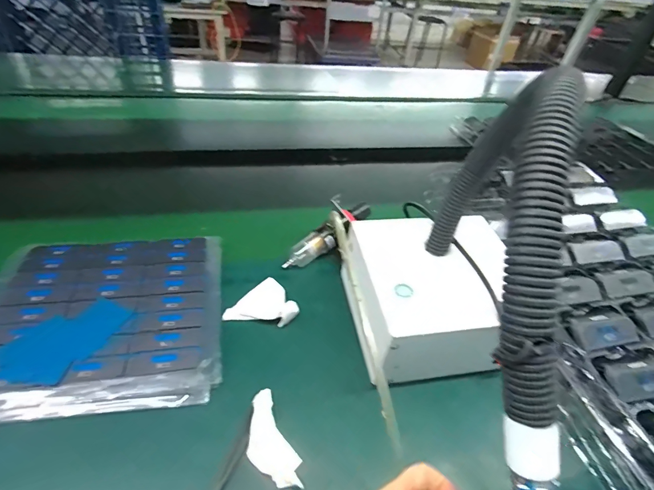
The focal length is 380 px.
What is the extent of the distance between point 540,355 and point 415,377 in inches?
10.04

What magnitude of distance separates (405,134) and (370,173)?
307 mm

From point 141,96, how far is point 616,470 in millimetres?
1200

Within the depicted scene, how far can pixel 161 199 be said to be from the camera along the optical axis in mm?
712

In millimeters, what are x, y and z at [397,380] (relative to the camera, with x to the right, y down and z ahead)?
(80, 154, 425)

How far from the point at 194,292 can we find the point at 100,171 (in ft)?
1.627

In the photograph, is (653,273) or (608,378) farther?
(653,273)

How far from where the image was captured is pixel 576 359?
15.92 inches

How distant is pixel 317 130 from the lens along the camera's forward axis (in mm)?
1063

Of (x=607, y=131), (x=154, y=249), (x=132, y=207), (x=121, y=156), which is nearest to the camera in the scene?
(x=154, y=249)

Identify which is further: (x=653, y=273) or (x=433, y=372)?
(x=653, y=273)

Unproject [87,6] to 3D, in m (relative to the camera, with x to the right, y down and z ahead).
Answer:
(-0.826, -0.824, 1.296)

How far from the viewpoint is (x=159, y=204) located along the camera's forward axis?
0.710 m

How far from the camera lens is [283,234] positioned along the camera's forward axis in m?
0.676

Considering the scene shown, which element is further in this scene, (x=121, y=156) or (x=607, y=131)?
(x=607, y=131)

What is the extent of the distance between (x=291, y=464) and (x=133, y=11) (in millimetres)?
1392

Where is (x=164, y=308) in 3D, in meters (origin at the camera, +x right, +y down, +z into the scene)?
(-0.194, 0.076, 0.449)

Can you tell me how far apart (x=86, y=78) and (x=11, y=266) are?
2.885 feet

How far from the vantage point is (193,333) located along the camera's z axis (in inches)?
16.92

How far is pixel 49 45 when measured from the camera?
4.394 feet

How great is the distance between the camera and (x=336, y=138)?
3.527ft

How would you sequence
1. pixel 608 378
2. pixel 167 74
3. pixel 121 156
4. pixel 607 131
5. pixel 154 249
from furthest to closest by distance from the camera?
pixel 167 74 > pixel 607 131 > pixel 121 156 > pixel 154 249 > pixel 608 378

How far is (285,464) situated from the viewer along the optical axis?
13.94 inches
